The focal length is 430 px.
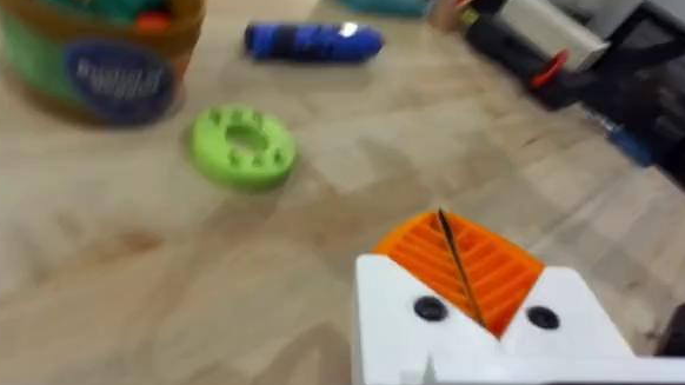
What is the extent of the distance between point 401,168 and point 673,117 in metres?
1.62

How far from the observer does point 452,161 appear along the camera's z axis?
21.11 inches

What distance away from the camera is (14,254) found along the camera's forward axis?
0.816ft

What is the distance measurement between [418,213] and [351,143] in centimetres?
10.7

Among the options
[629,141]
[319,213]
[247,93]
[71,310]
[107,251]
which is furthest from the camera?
[629,141]

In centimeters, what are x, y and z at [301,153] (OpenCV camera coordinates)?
(-4.0, -3.8, 42.3)

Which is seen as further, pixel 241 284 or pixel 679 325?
pixel 679 325

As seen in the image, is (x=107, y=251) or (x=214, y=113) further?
(x=214, y=113)

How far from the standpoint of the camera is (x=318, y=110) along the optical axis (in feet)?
1.60

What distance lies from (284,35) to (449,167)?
249 millimetres

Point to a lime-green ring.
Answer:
(244, 146)

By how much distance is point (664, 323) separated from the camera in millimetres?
501

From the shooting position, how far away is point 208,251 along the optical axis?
305 mm

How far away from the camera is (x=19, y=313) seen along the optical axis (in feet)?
0.75

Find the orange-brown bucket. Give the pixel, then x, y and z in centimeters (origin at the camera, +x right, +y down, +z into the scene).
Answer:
(98, 46), at (-15.6, -9.3, 27.4)

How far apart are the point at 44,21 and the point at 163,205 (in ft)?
0.44

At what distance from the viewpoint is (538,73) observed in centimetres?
80.3

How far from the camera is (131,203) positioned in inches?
12.02

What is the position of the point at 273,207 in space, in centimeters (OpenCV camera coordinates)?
(-5.8, 1.3, 35.9)
